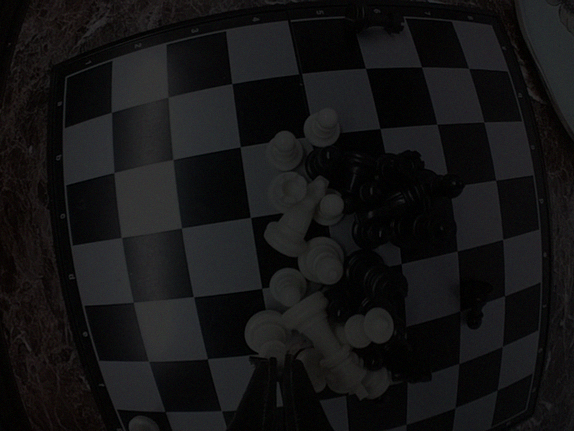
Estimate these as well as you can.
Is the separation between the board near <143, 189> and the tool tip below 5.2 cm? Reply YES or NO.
NO

